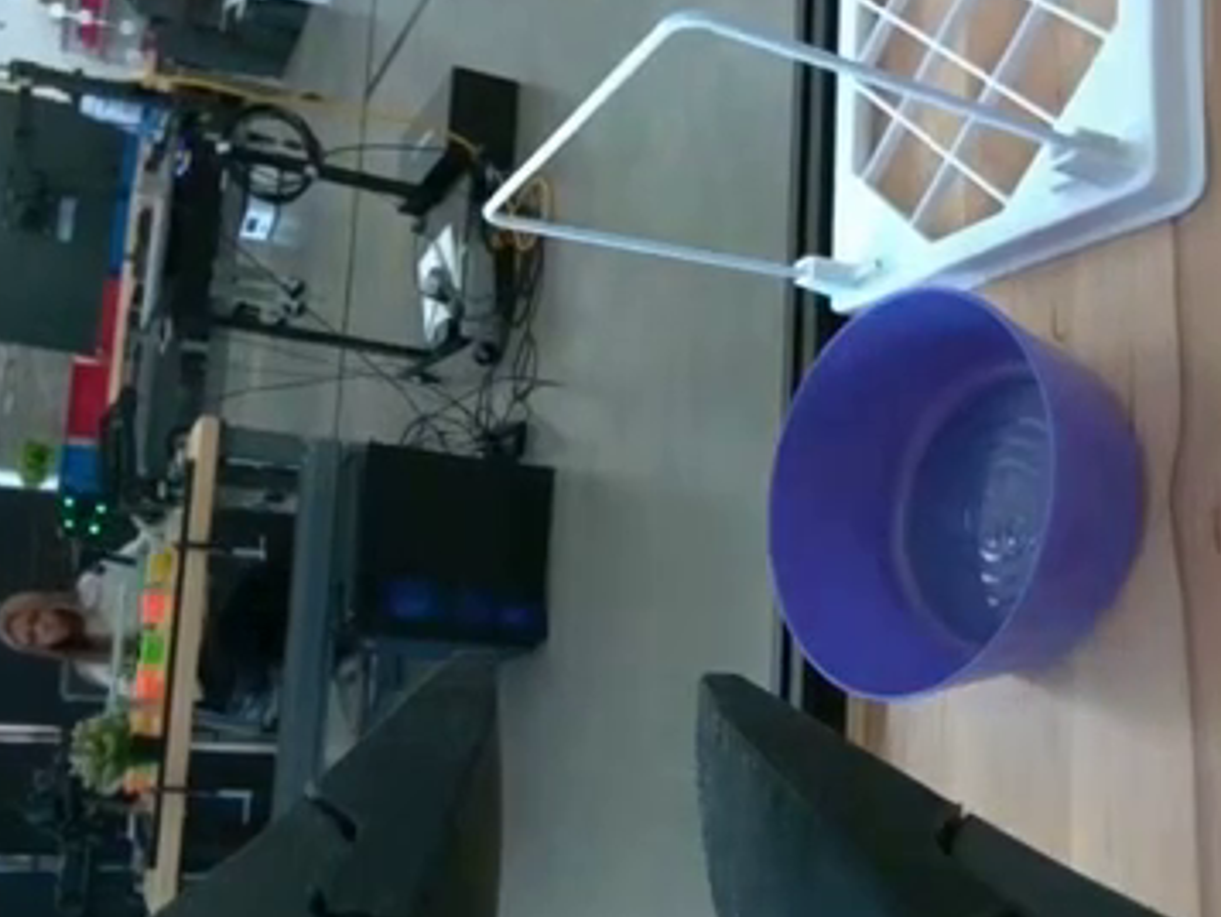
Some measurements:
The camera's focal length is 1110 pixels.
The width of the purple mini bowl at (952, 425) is 11.4 cm.
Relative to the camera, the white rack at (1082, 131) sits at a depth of 29.0 cm.
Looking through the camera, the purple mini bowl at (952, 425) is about 35.6 cm away.
